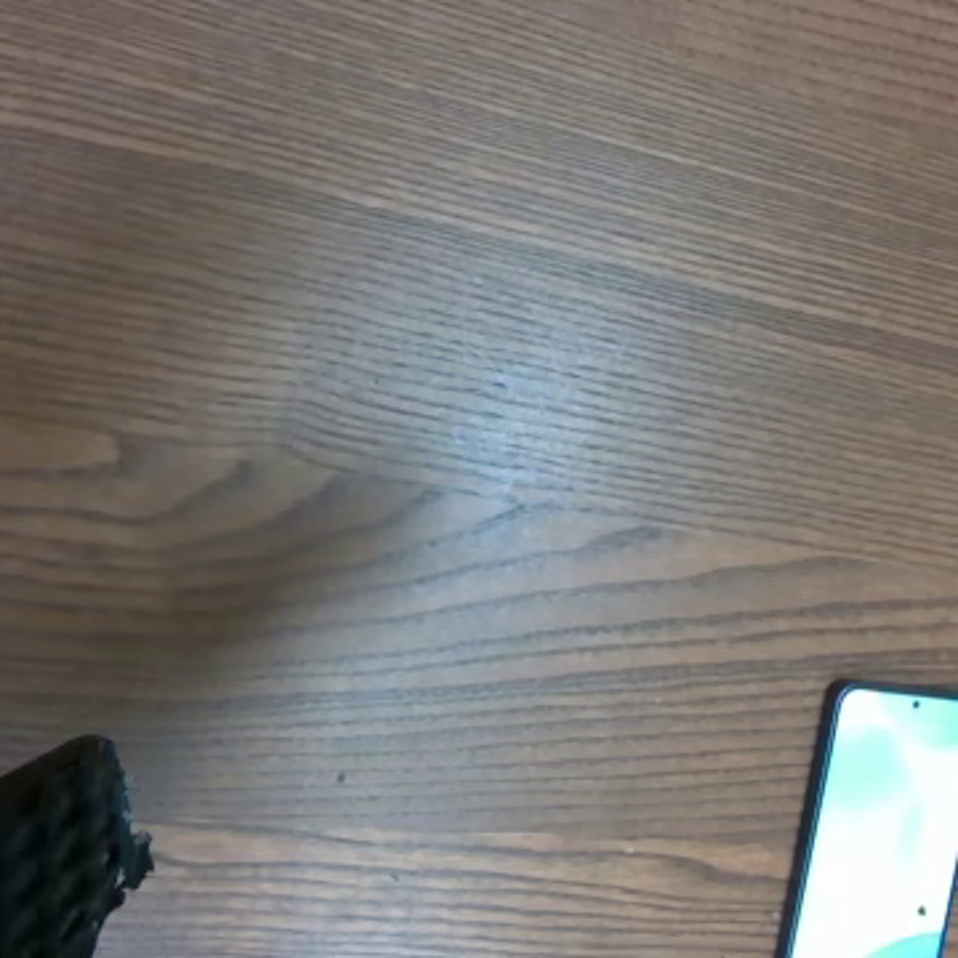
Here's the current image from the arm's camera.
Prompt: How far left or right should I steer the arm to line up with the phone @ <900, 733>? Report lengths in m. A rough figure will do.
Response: Right 0.14 meters

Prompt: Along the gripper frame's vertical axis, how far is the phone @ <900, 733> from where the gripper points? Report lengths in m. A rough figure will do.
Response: Down 0.18 meters

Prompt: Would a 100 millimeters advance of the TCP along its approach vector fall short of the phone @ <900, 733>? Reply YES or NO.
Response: YES

